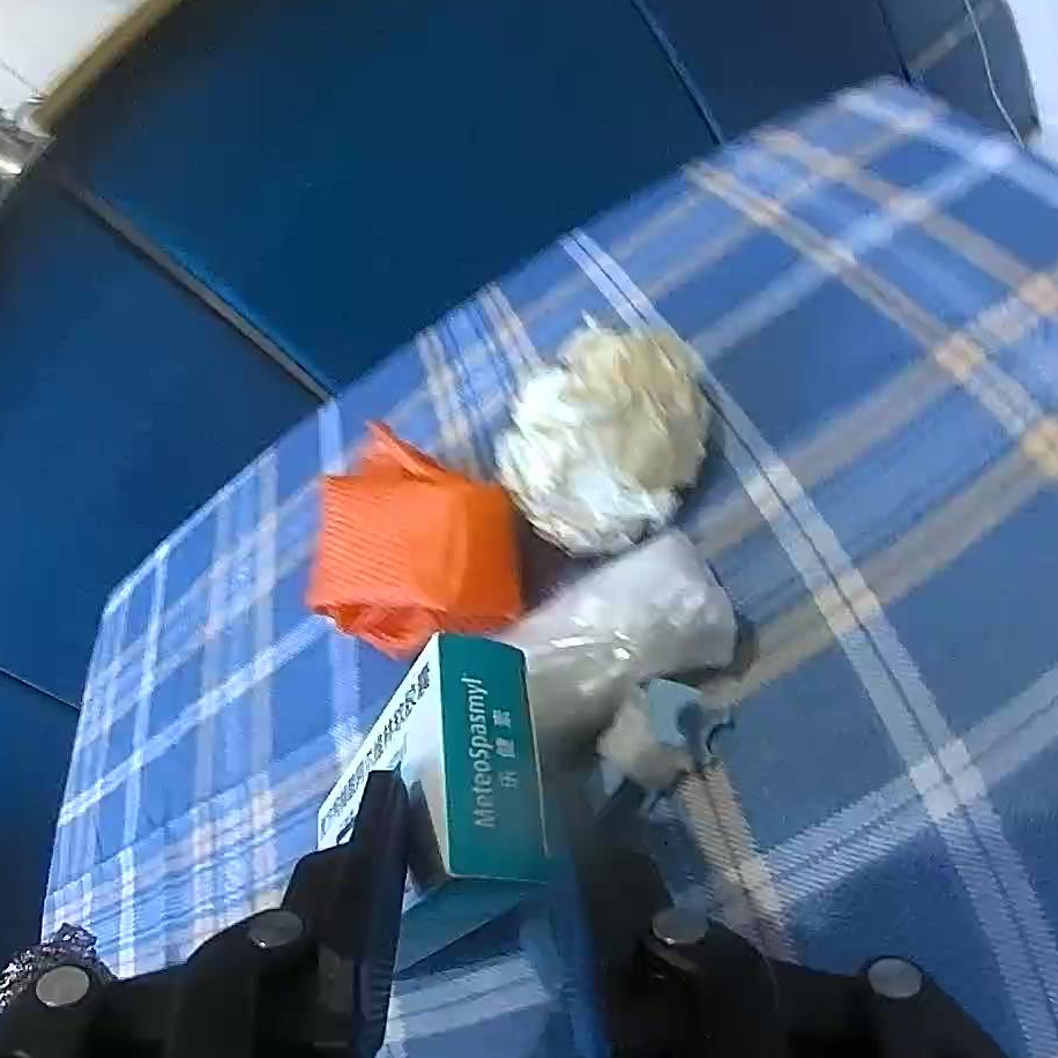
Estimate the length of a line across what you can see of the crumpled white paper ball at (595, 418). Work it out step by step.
True size ~ 4.7 cm
Opposite edges: (550, 364), (674, 512)
Size in pixels = sqrt((674 - 550)**2 + (512 - 364)**2) = 193 px
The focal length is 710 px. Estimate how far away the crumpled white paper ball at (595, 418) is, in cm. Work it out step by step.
Depth = focal length * true size / size in pixels = 710 * 4.7 / 193 = 17.3 cm
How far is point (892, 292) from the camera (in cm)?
17.1
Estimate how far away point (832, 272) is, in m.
0.189
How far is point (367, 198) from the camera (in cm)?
47.9
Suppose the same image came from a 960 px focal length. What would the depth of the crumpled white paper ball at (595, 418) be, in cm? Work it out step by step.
Depth = focal length * true size / size in pixels = 960 * 4.7 / 193 = 23.4 cm
